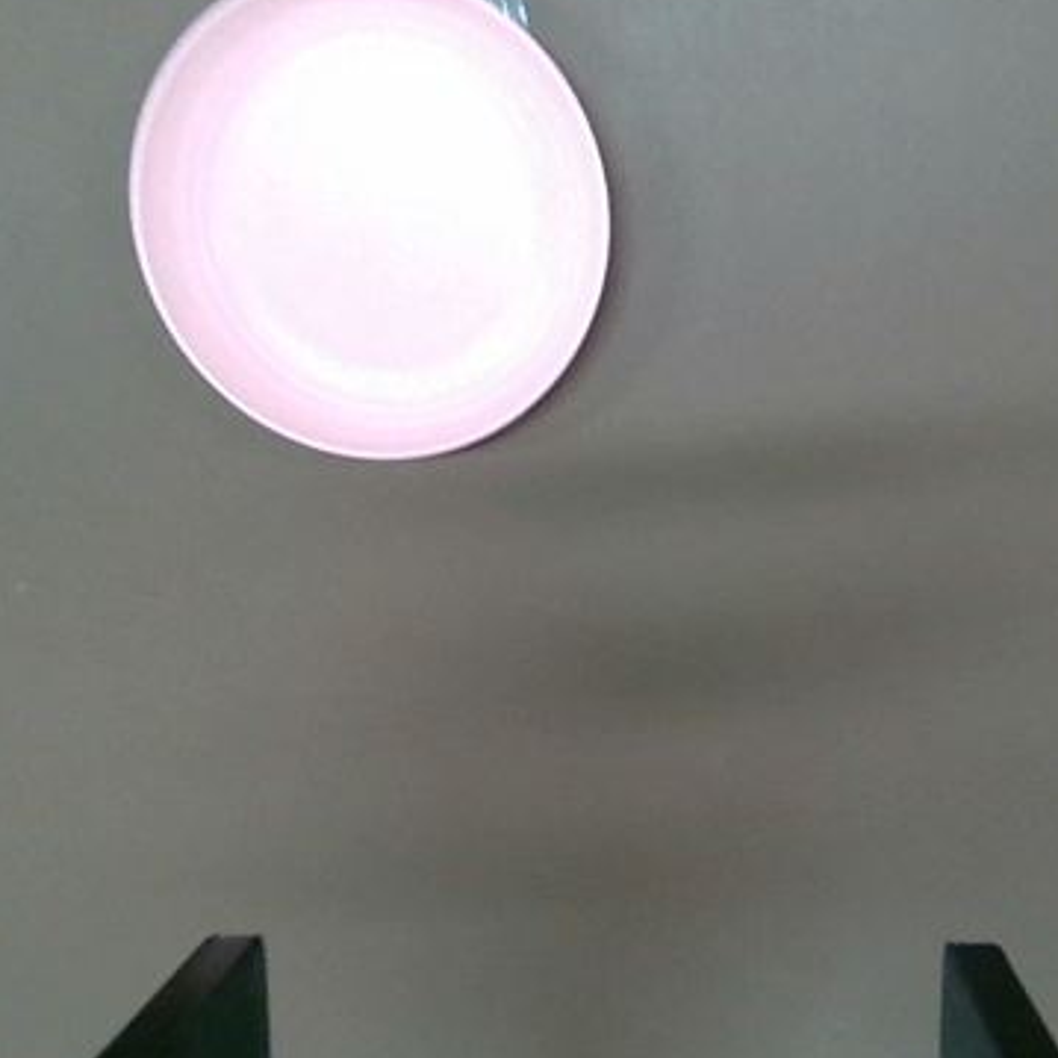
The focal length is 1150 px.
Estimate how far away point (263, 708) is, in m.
0.55
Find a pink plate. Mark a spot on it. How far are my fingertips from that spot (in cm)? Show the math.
Where the fingertips would meet: at (609, 966), depth: about 16.4 cm
Pink plate: at (366, 184), depth: about 47.8 cm
Forward = object depth - fingertip depth = 47.8 - 16.4 = 31.4 cm
Right of the fingertips: about -12.1 cm
Down from the fingertips: about -20.9 cm
Distance = sqrt(forward^2 + right^2 + down^2) = sqrt(31.4^2 + (-12.1)^2 + (-20.9)^2) = 39.6 cm
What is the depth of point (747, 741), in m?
0.55
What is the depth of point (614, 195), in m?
0.48
